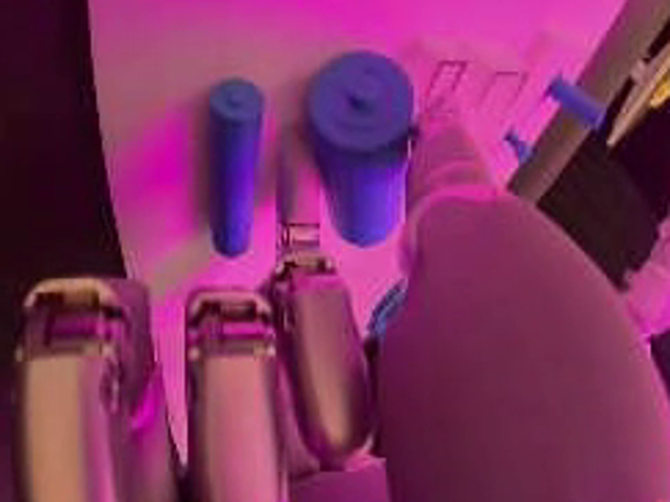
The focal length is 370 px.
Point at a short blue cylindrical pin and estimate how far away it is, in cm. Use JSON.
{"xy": [232, 106], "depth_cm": 8.8}
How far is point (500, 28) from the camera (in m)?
0.169
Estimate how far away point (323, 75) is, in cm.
11.4
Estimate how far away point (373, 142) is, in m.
0.112
